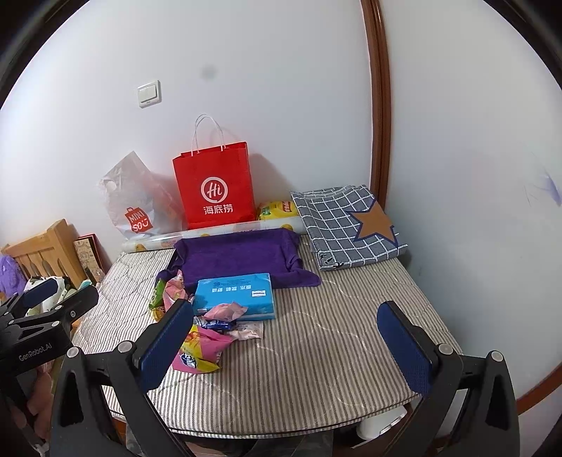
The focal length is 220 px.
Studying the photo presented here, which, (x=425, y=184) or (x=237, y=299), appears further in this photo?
(x=425, y=184)

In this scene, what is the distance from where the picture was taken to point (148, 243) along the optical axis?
0.61 m

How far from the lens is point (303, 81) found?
571mm

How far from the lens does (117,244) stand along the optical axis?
0.78 m

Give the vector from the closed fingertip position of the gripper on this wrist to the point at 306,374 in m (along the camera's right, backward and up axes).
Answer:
(0.034, -0.179, -0.187)

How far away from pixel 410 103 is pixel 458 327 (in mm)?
652

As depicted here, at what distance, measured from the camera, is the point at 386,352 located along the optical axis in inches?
12.78

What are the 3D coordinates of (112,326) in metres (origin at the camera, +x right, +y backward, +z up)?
(-0.418, -0.365, -0.211)

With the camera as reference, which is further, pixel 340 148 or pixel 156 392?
pixel 340 148

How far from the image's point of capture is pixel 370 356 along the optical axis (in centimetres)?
32.1

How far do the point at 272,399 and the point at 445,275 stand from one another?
521 millimetres

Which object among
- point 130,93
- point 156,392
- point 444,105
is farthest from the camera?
point 130,93

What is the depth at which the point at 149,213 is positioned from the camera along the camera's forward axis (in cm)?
58.4

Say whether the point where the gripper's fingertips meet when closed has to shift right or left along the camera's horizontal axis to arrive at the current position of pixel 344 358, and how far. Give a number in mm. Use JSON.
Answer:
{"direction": "right", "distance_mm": 102}

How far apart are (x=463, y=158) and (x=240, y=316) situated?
60.3 cm

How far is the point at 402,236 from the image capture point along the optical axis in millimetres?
683

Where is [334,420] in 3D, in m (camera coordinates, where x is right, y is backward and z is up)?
(0.074, -0.234, -0.273)

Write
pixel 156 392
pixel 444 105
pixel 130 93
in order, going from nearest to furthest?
pixel 156 392, pixel 444 105, pixel 130 93

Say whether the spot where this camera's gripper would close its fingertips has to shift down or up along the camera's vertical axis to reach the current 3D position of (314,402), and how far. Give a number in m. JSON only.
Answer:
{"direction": "down", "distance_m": 0.216}

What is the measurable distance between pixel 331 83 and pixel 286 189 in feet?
1.39

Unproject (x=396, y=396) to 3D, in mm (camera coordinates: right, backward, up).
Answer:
(182, -248, -257)

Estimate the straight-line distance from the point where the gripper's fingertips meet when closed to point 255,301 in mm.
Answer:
268

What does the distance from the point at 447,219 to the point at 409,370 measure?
21.18 inches

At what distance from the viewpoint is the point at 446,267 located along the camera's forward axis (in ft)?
1.52

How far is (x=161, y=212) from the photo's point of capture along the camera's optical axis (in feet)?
1.99

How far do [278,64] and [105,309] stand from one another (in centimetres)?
89.2

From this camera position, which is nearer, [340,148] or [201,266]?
[201,266]
